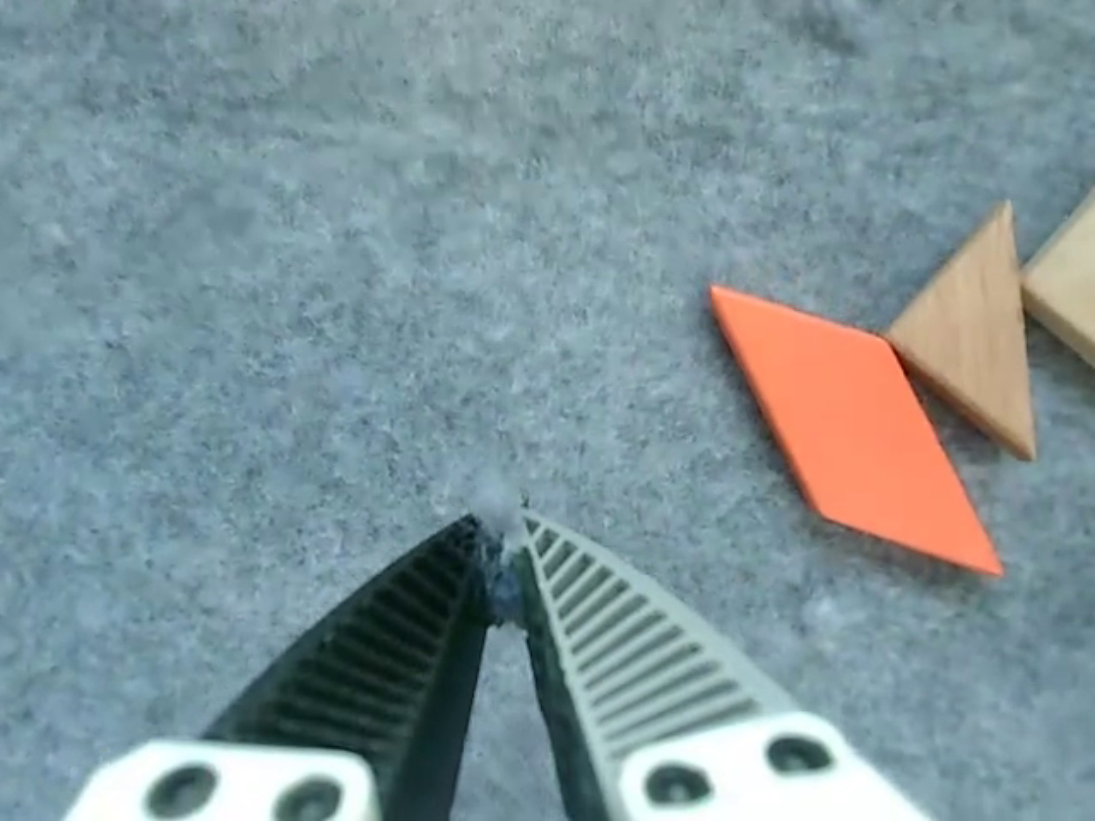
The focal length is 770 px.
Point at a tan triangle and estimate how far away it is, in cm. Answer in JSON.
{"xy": [960, 334], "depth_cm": 14.3}
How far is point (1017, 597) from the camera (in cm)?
15.0
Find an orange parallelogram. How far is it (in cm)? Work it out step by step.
Position in the image: (873, 469)
Endpoints: (790, 464), (915, 400)
Size in the image = sqrt((915 - 790)^2 + (464 - 400)^2) = 140 px
True size: about 2.6 cm
Depth = focal length * true size / size in the image = 770 * 2.6 / 140 = 14.3 cm
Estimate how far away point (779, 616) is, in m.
0.156
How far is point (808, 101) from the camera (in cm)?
15.6
